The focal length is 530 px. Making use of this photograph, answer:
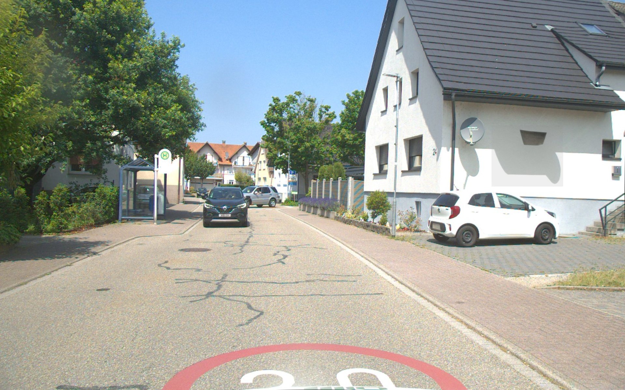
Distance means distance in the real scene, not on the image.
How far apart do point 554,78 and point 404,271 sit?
1157cm

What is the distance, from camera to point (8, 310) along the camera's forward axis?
6605 millimetres

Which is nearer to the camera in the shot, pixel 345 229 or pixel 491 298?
pixel 491 298

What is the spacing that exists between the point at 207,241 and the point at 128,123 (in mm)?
10593

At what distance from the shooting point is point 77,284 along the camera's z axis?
8.40 m

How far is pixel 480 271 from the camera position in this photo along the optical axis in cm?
982

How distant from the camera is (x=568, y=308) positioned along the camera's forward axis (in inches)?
267

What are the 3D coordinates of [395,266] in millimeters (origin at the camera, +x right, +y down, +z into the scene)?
(1542, 1417, 10450)

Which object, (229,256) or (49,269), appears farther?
(229,256)

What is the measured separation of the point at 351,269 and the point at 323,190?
2339 centimetres

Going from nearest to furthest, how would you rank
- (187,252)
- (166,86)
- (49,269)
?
(49,269) → (187,252) → (166,86)

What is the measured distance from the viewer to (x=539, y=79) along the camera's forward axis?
17731 millimetres

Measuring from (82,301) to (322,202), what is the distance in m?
22.4

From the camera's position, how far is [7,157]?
10165mm

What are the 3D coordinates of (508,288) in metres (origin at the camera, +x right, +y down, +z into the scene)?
(2.99, 1.44, 8.23)

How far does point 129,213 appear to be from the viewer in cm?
2276

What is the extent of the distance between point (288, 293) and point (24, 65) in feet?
23.6

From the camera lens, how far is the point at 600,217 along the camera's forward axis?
1829 cm

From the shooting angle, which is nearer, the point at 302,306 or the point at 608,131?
the point at 302,306

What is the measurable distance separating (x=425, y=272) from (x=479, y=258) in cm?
239

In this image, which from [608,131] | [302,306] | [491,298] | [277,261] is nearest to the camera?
[302,306]

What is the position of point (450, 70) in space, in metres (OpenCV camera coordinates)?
(4.34, -3.79, 17.12)

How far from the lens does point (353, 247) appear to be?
1371 cm
